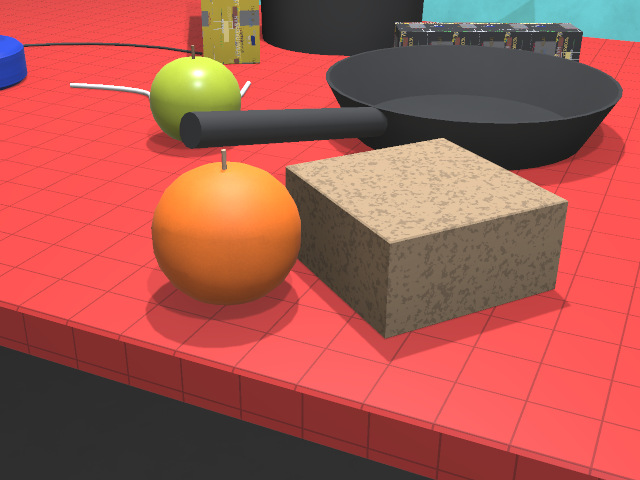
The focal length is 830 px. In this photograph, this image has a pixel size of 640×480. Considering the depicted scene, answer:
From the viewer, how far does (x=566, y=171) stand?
62.4 centimetres

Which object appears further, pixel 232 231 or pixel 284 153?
pixel 284 153

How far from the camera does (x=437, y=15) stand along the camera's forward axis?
1.201 metres

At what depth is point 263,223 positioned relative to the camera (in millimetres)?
407

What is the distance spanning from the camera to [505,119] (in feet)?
2.372

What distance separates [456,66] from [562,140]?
0.676 feet

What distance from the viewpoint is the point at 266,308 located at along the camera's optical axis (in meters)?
0.440

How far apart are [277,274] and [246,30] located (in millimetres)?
526

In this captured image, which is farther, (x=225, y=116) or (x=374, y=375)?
(x=225, y=116)

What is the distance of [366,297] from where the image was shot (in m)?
0.422

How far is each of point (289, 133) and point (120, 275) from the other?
0.148 metres

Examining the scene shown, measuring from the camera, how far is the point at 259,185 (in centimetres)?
41.6

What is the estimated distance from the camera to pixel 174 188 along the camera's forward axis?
0.419 meters

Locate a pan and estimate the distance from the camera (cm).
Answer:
[437, 94], 79.0 cm

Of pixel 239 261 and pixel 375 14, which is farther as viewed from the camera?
pixel 375 14

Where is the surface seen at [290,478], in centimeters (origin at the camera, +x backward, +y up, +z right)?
(-137.2, -39.2, -4.9)

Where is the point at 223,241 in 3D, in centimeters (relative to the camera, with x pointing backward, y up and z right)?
(-40.0, -0.1, -4.6)

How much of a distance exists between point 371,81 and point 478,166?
0.301 meters
